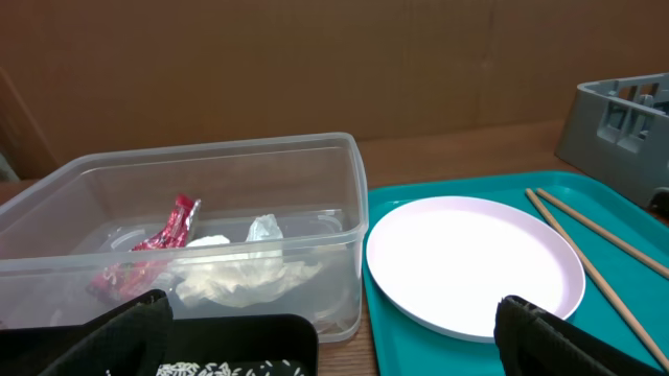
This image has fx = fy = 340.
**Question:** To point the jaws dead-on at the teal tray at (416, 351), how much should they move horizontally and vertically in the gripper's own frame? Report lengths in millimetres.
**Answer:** Right: 63 millimetres, down: 154 millimetres

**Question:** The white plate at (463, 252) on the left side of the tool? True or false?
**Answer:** False

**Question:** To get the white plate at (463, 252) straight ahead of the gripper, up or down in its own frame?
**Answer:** Down

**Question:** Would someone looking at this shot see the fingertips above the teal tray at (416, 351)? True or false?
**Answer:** True

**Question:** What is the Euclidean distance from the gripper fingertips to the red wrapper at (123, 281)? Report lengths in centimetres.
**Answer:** Approx. 20.7 centimetres

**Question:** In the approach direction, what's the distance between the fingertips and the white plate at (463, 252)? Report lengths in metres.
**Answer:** Approx. 0.207 metres

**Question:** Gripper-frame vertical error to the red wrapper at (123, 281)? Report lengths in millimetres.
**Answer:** Down: 90 millimetres

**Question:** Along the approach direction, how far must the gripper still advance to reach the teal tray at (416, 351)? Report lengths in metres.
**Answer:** Approx. 0.108 metres

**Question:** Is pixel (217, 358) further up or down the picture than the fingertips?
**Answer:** Down

